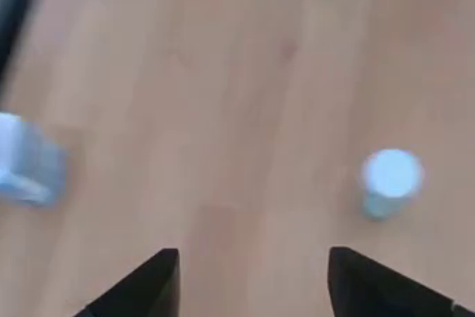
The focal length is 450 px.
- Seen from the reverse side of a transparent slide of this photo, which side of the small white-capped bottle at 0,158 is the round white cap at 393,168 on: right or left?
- left
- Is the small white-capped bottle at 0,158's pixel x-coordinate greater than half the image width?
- no
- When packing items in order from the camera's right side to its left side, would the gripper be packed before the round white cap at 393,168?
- no
